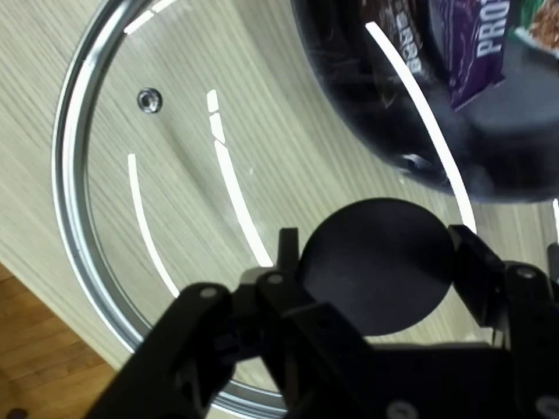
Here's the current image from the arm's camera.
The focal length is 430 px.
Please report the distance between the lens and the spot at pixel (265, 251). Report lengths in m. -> ~0.348m
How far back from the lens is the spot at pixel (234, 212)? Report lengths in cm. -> ~33.1cm
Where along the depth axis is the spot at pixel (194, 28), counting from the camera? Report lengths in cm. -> ~26.4cm
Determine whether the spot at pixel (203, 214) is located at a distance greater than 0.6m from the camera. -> nope
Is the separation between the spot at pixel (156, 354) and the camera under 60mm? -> nope
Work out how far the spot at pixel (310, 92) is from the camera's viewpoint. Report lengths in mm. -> ~282mm
